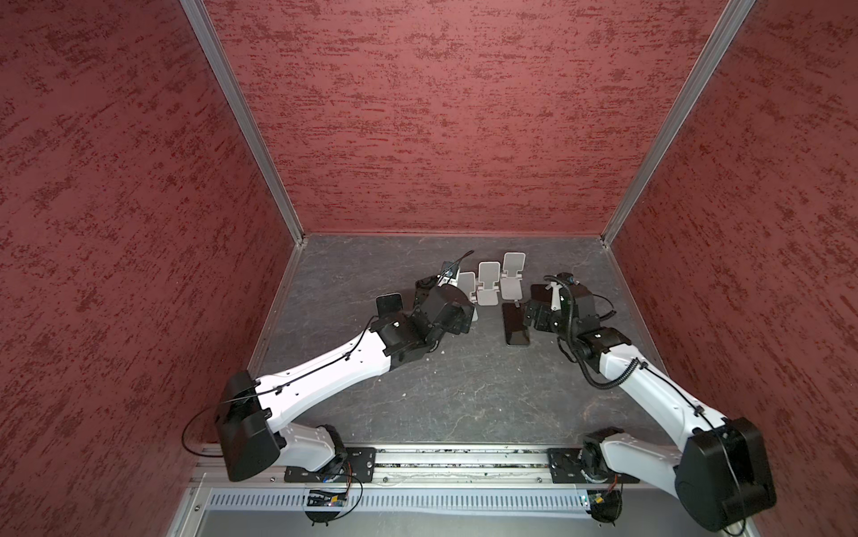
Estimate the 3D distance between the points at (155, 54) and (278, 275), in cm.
67.9
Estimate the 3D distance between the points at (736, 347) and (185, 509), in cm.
128.0
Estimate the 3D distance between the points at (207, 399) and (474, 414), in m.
0.660
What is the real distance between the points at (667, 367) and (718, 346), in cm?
20.5
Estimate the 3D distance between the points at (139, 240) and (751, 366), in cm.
126.3
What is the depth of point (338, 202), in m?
1.149
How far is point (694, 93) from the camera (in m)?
0.841
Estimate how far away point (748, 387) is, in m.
0.706
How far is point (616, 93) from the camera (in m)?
0.864
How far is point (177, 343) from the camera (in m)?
0.695
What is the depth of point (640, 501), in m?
0.728
